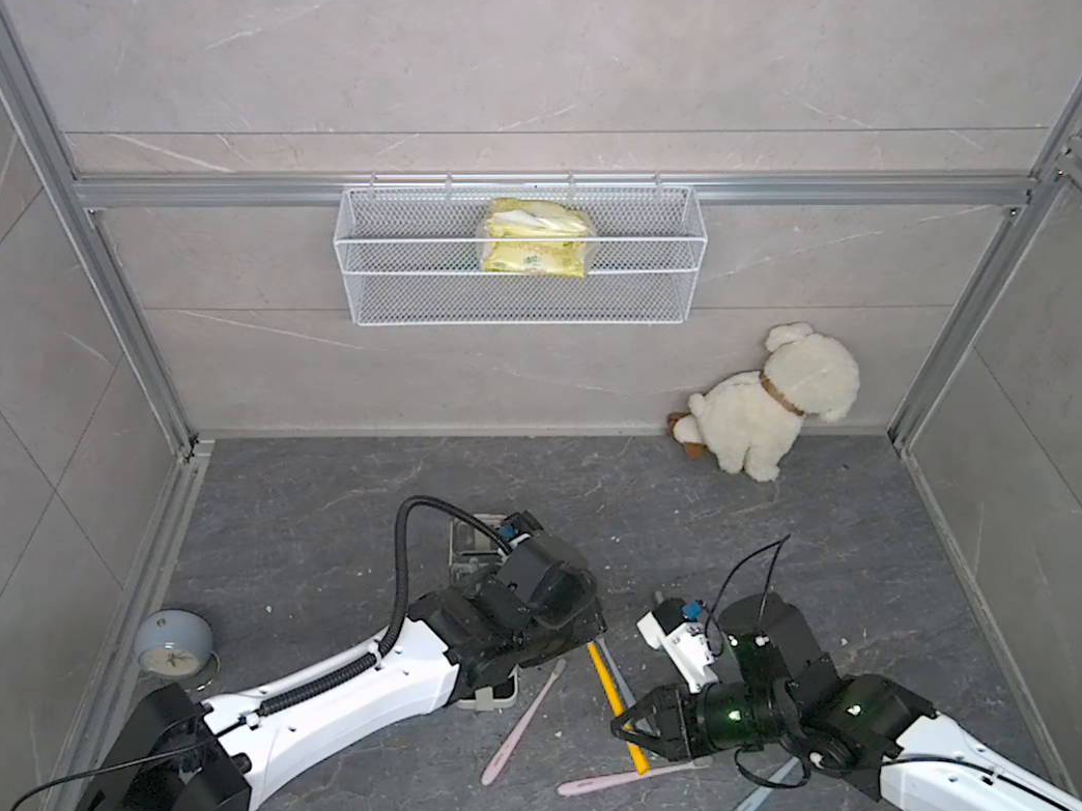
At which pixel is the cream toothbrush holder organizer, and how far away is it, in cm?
(482, 549), 108.0 cm
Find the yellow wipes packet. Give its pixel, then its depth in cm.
(542, 236), 89.2 cm
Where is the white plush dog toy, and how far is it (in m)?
(748, 422), 1.115 m
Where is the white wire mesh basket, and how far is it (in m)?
(646, 260), 0.907 m
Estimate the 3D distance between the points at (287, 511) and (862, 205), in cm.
89.8
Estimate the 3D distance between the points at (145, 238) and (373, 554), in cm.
52.1
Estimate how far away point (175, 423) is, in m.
1.222
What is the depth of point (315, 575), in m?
1.070
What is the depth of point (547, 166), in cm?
93.0
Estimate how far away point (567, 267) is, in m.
0.877
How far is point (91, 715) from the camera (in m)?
0.988
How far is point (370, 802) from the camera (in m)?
0.867
